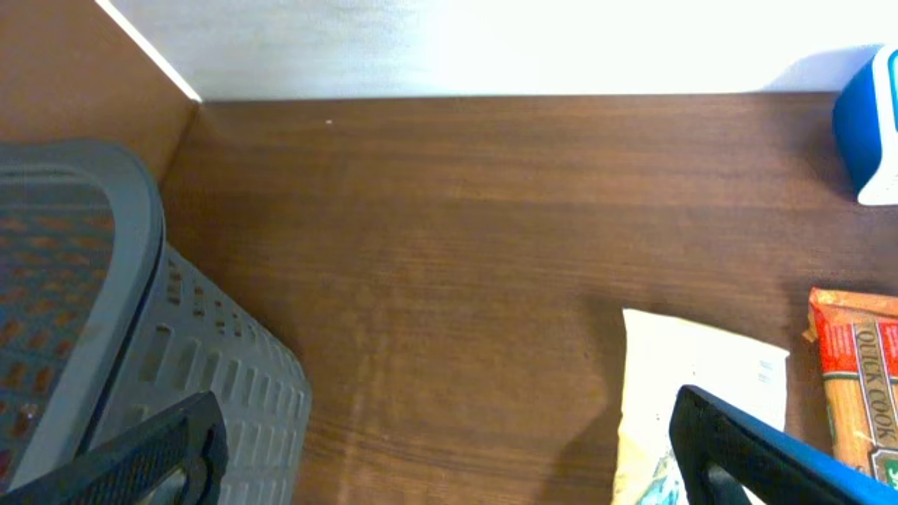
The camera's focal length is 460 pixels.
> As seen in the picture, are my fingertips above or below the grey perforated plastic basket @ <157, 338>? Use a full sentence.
The fingertips appear below the grey perforated plastic basket @ <157, 338> in the picture.
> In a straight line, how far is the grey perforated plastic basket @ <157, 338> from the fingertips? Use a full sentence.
The separation between the fingertips and the grey perforated plastic basket @ <157, 338> measures 185 millimetres.
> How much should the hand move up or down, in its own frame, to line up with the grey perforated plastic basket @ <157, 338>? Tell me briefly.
Go 59 millimetres down.
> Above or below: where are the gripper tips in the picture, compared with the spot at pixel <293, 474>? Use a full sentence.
The gripper tips appear above the spot at pixel <293, 474> in the picture.
